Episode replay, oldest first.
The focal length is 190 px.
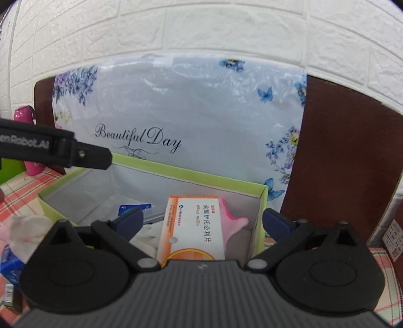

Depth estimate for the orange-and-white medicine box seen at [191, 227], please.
195 mm

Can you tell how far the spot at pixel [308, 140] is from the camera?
205 mm

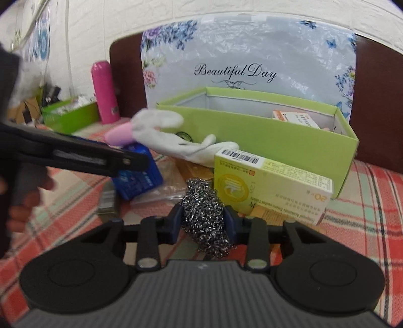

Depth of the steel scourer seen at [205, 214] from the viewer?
127 mm

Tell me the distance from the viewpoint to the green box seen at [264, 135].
205 mm

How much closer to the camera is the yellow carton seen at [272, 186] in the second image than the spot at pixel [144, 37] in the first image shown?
72 mm

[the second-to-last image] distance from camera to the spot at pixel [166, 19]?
214 mm

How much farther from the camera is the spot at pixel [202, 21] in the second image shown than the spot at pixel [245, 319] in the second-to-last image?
272 mm

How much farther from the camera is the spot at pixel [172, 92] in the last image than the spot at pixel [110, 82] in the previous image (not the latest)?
168 mm

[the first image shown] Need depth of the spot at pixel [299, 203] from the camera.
239 mm

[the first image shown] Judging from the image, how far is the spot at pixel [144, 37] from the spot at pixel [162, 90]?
103 mm

